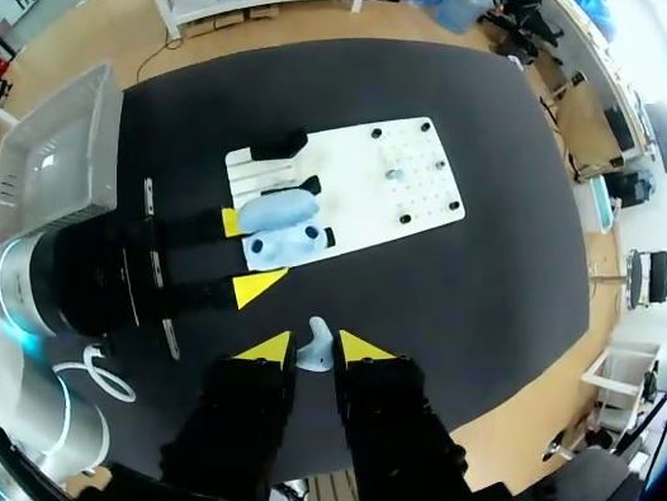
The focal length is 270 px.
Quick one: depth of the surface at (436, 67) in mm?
367 millimeters

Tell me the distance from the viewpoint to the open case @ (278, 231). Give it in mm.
155 millimeters

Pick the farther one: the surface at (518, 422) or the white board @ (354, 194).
the surface at (518, 422)

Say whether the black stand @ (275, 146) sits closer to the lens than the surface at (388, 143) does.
yes

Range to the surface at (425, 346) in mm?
334 millimeters

